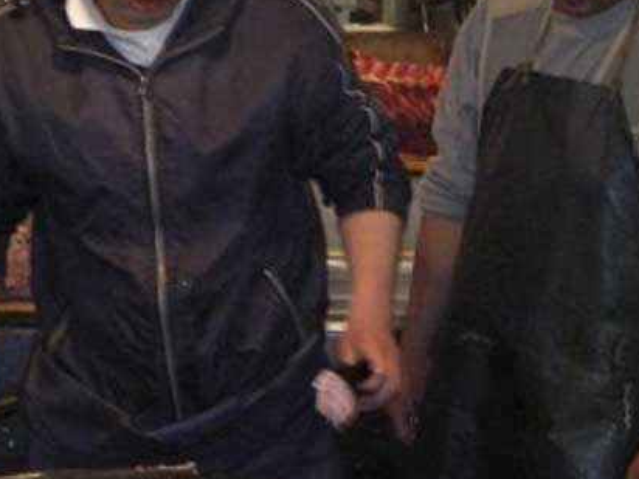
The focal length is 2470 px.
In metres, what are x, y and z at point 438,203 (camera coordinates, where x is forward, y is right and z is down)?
(5.07, 0.24, -0.07)

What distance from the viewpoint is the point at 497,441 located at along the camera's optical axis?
15.9 ft

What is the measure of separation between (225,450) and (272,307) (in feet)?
0.92

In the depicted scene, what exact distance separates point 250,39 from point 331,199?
0.39 m

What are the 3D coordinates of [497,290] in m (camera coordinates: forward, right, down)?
(4.79, 0.34, 0.10)

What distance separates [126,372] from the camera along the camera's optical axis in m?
4.49

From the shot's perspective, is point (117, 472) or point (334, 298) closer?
point (117, 472)

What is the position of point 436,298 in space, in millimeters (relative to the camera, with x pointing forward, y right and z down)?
(5060, 239, 121)

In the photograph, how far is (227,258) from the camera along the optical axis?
14.5 feet

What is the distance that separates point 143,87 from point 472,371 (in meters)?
0.93

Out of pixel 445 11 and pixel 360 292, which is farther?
pixel 445 11

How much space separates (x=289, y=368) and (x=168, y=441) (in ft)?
0.85

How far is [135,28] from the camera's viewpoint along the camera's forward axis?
4469 millimetres

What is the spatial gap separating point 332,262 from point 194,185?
2074mm

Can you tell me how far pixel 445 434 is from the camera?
4.93 meters

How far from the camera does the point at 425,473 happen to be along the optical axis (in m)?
5.00

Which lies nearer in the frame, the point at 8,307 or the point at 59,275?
the point at 59,275

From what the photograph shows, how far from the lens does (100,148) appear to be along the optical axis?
4408 mm

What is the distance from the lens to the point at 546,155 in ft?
15.4

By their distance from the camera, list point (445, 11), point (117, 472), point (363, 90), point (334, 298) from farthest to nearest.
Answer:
point (445, 11), point (334, 298), point (363, 90), point (117, 472)

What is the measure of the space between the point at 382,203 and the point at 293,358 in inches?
13.7

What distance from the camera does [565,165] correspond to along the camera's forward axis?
4.67m

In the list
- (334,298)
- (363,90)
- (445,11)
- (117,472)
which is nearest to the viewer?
(117,472)
